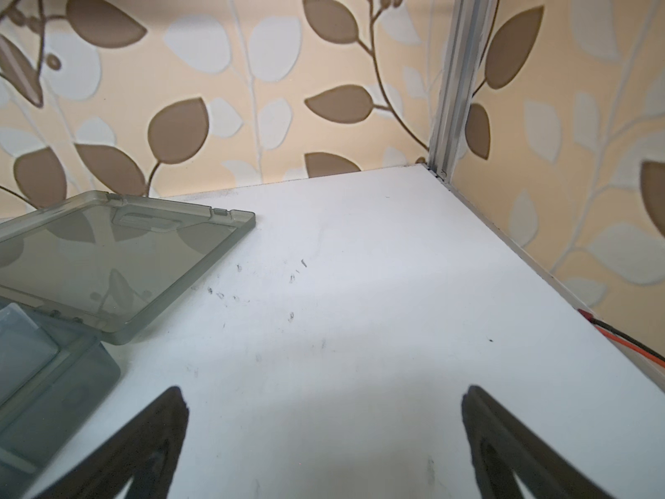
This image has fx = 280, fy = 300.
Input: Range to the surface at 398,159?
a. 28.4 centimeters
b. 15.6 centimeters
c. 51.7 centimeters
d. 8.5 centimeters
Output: c
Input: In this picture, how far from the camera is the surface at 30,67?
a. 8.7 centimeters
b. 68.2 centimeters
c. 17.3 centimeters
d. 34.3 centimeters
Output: d
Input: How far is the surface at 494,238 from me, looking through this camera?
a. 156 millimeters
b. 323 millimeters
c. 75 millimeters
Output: b
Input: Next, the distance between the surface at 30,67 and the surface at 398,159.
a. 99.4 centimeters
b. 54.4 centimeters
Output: b
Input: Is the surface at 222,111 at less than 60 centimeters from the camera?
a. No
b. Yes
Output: b
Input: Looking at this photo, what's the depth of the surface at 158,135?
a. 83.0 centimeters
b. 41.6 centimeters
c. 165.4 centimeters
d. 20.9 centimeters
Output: b
